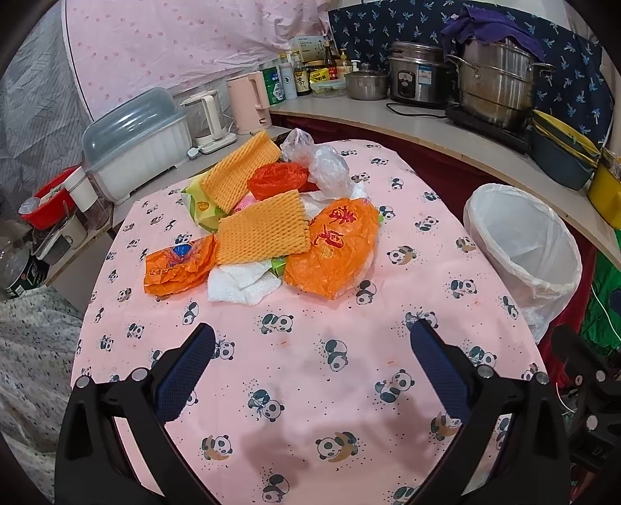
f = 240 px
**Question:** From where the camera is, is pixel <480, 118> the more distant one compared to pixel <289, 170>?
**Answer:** Yes

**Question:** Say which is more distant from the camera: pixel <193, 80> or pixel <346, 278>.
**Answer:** Pixel <193, 80>

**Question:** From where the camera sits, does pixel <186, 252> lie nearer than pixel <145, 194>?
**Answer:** Yes

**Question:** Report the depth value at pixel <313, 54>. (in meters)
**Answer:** 0.969 m

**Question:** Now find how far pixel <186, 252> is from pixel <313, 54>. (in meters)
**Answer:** 1.269 m

